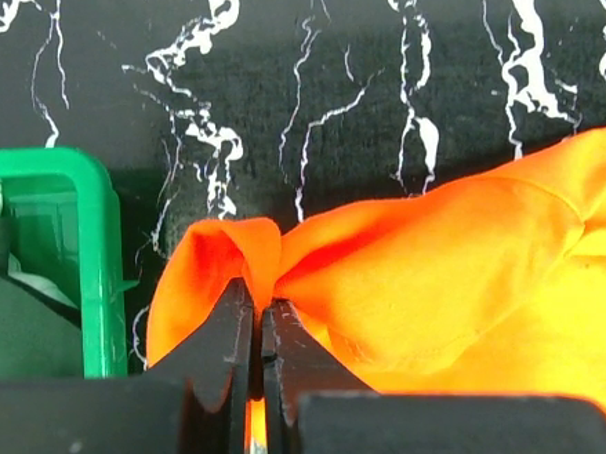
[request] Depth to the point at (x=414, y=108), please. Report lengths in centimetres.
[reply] 27.3 cm.
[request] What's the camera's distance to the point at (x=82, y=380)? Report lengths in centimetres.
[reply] 3.4 cm.
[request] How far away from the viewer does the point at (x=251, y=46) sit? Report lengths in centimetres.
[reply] 27.3 cm.
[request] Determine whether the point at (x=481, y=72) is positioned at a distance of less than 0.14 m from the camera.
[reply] Nope.
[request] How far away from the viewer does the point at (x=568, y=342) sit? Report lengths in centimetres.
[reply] 25.8 cm.
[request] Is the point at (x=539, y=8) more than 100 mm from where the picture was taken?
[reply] Yep.
